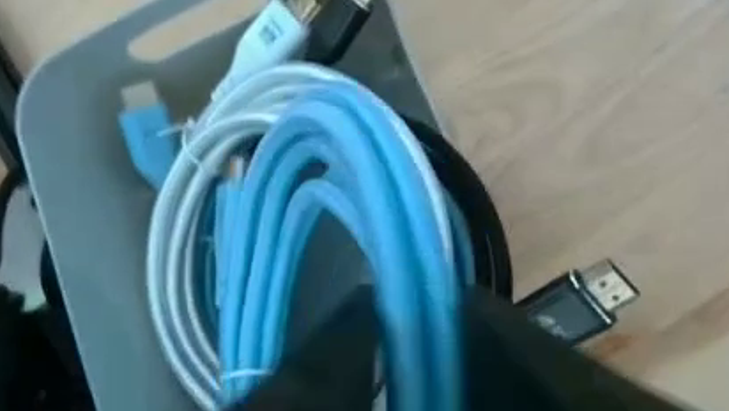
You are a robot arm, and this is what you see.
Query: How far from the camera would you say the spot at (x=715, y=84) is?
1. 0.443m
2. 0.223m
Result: 2
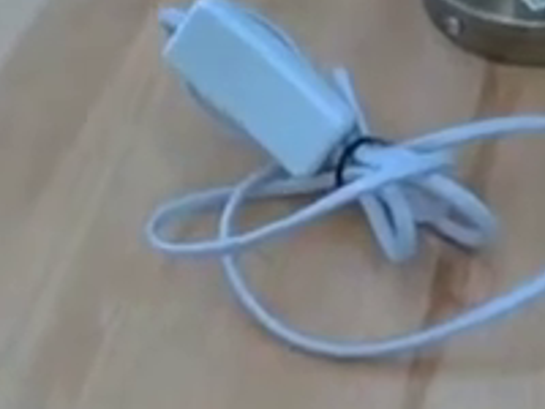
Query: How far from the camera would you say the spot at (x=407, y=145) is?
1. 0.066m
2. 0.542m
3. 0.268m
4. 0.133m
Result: 3
